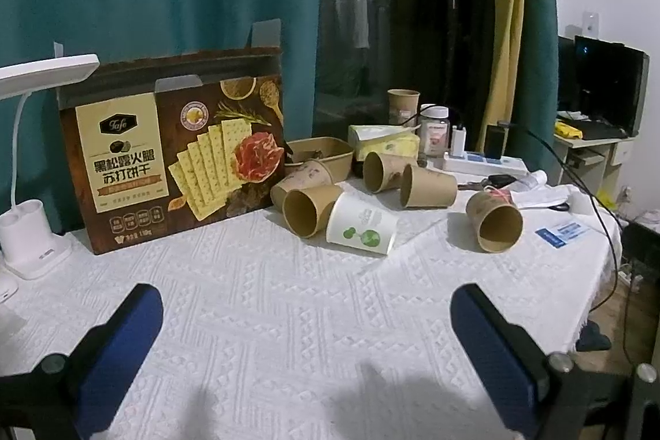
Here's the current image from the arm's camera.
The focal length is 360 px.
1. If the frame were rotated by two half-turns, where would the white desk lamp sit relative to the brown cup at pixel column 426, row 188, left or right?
left
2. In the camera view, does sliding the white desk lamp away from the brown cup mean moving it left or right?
left
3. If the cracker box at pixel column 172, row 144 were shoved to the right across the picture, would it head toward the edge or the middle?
the middle
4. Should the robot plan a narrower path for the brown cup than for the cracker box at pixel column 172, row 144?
yes
